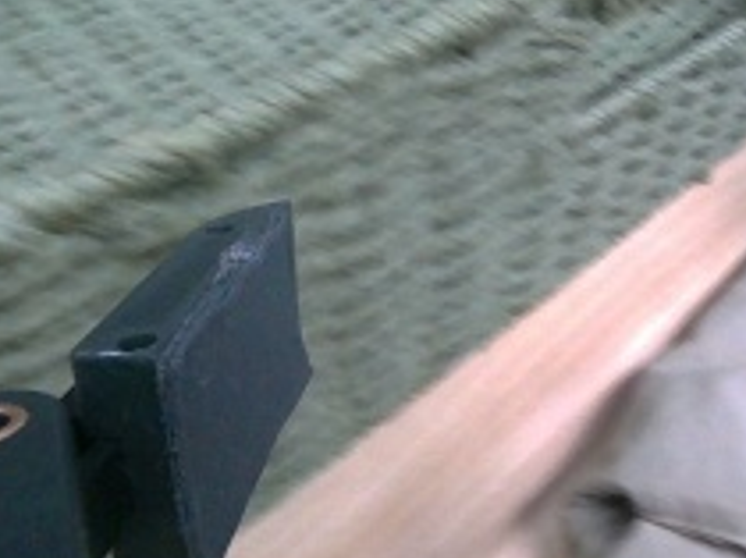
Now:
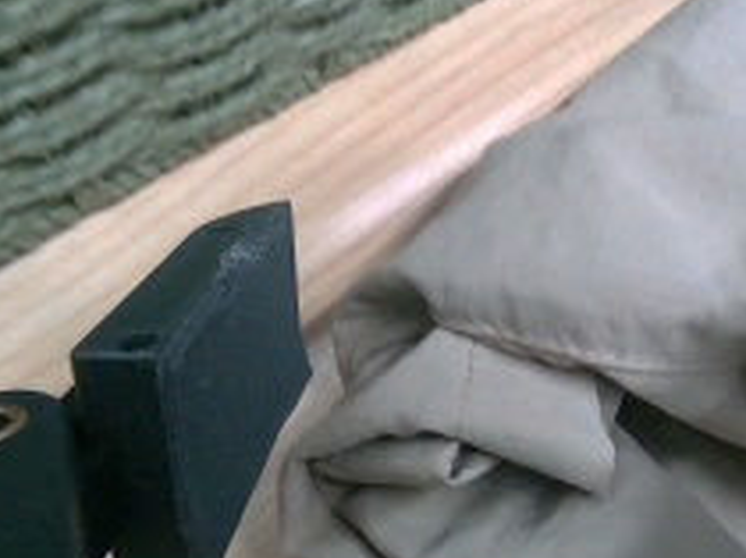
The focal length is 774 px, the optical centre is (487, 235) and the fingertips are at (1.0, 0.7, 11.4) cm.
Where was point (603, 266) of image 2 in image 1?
[744, 482]
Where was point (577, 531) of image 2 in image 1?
out of view
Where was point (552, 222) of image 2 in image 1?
[709, 453]
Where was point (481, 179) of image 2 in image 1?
[652, 412]
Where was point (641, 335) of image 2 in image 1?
out of view
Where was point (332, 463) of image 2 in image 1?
out of view
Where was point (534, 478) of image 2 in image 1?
out of view
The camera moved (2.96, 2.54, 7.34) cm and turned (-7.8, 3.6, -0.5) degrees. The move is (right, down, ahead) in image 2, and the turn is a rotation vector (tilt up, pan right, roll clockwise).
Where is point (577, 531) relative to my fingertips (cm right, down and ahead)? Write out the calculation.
Same point in image 1: out of view, so can't triangulate
Depth by eye: about 10.3 cm
Right of the camera = (x - centre x) * depth / focal length = (577 - 487) * 10.3 / 774 = 1.2 cm
Down from the camera = (y - centre y) * depth / focal length = (531 - 235) * 10.3 / 774 = 3.9 cm
Offset = (right, down, depth) - fingertips = (1.2, 3.9, 10.3) - (1.0, 0.7, 11.4) = (0.2, 3.2, -1.1) cm
Is that point where the fingertips would close? no
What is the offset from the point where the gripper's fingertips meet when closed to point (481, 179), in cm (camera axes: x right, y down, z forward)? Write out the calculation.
Same point in image 1: (652, 412)
Lens distortion: small
Without the rotation = (652, 412) rotated by (7.8, -3.6, 0.5) degrees = (598, 304)
Disparity in y = 304 - 179 = 125 px
Pixels from centre = 304 - 235 = 69 px
Depth = (focal length * move down - pixels from centre * move ahead) / disparity = (774 * 2.54 - 69 * 7.34) / 125 = (1965.96 - 506.46) / 125 = 1459.5 / 125 = 11.7 cm
Right of the camera = (x - centre x) * depth / focal length = (481 - 487) * 11.7 / 774 = -0.1 cm
Down from the camera = (y - centre y) * depth / focal length = (179 - 235) * 11.7 / 774 = -0.8 cm
Offset = (right, down, depth) - fingertips = (-0.1, -0.8, 11.7) - (1.0, 0.7, 11.4) = (-1.1, -1.5, 0.3) cm
Is that point where the fingertips would close? maybe
